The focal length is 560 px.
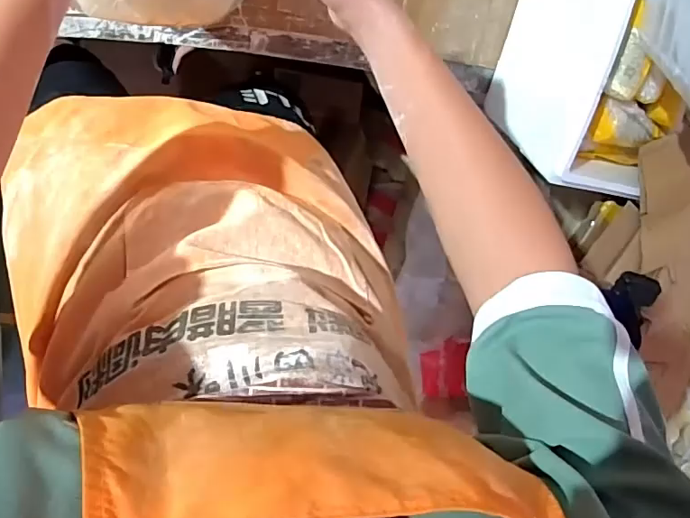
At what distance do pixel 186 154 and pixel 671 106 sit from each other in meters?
0.667

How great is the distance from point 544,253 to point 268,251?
220 millimetres

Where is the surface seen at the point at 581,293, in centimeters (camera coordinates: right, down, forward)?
(16.7, 2.4, 35.9)

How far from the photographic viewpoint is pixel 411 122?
39.6 centimetres

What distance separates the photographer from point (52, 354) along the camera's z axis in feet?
1.270

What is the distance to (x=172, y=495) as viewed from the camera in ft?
0.618

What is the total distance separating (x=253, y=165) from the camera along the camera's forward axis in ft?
1.717

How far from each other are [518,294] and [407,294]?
619mm

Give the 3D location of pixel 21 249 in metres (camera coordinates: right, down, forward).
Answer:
(-0.297, -0.008, 0.451)

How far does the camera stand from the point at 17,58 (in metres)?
0.275

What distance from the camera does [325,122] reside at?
3.544ft

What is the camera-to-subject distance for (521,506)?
0.214 meters

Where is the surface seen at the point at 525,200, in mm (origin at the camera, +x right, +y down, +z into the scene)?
(130, -39, 379)

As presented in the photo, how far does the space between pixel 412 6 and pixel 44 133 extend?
1.590ft

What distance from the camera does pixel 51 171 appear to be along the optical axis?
1.543ft

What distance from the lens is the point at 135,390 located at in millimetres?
325
